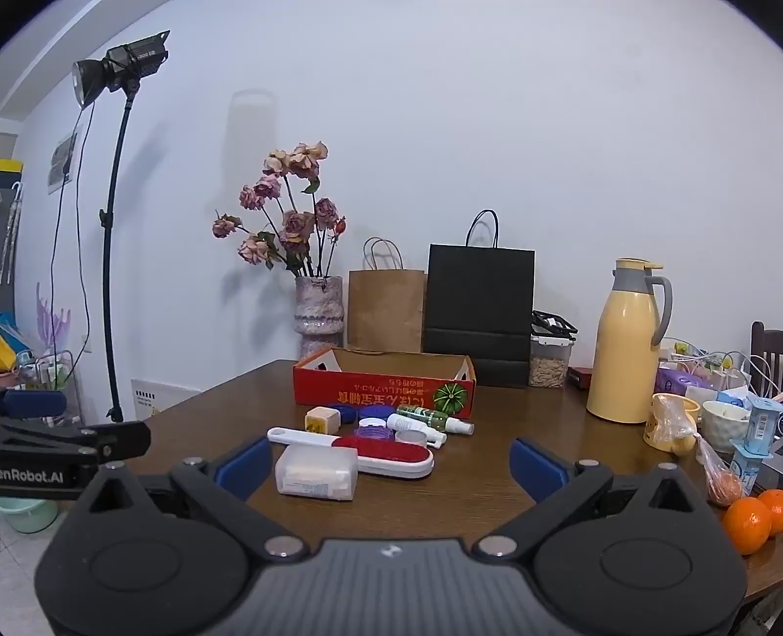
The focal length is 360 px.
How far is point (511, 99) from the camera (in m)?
0.809
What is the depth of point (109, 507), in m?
0.063
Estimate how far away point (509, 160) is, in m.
0.851
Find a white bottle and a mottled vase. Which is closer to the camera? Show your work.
White bottle: at (398, 422), depth ≈ 54.7 cm
Mottled vase: at (319, 314), depth ≈ 90.2 cm
Comparison: 54.7 < 90.2
Closer to the camera: white bottle
